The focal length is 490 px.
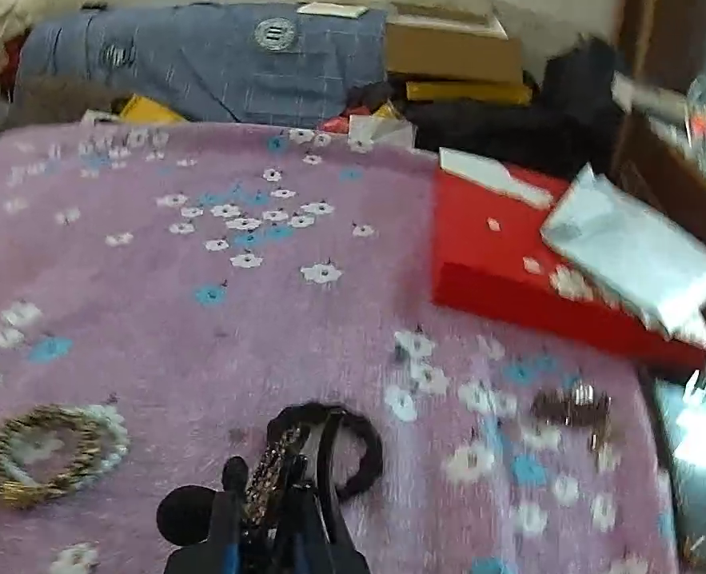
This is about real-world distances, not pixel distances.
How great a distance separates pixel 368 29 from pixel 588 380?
4.466 ft

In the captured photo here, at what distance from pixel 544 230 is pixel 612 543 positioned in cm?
23.3

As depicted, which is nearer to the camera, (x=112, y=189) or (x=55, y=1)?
(x=112, y=189)

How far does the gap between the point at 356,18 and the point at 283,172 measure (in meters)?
1.162

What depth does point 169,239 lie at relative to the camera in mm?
361

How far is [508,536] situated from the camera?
195 millimetres

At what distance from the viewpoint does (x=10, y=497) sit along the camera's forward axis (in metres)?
0.166

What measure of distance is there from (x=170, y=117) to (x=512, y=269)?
4.348 feet

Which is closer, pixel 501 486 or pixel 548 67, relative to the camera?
pixel 501 486

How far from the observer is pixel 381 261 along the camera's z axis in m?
0.369

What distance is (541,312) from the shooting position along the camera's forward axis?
321 mm

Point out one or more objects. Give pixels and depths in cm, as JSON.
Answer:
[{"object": "small brown clip", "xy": [576, 412], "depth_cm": 26.8}]

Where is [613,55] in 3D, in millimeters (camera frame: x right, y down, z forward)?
(728, -652, 1096)

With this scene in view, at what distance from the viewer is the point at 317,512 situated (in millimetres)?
106

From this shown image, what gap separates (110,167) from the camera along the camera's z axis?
47.2 cm

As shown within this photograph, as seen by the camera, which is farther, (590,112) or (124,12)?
(124,12)

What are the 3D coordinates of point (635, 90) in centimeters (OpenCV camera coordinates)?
(62.1, -44.5, 87.6)

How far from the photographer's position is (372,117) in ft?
3.468
